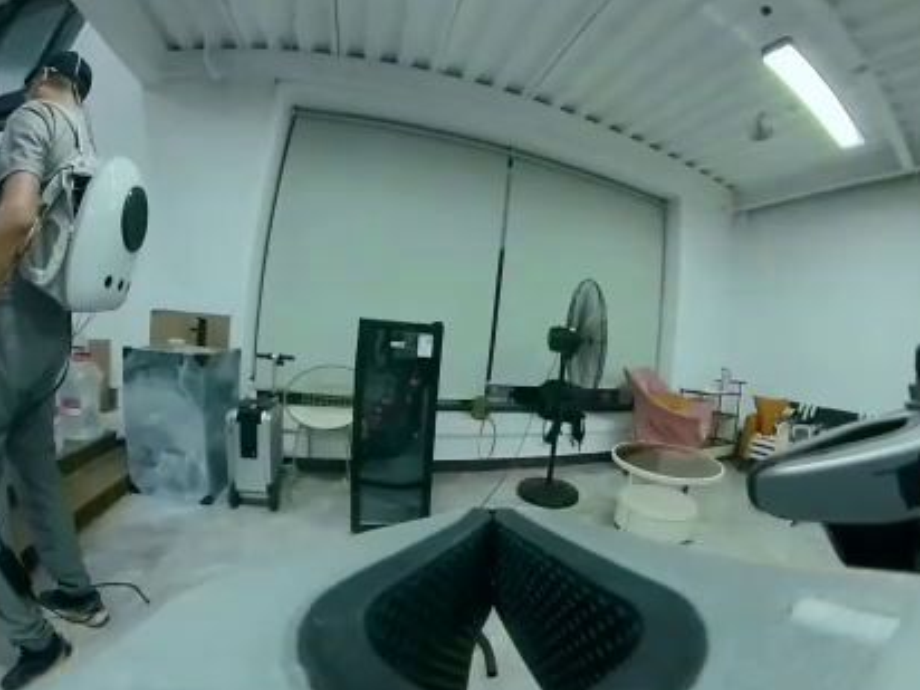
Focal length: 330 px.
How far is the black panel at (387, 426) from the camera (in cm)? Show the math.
Physical span ≈ 38.8 cm
Edge pixels: (352, 424), (434, 430)
Span in the image = √((434 − 352)² + (430 − 424)²) = 82 px
Distance from the camera = focal length × physical span / span in the image = 330 × 38.8 / 82 = 156.1 cm
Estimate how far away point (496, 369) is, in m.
2.800
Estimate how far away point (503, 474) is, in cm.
247.3
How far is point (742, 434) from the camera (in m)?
2.760
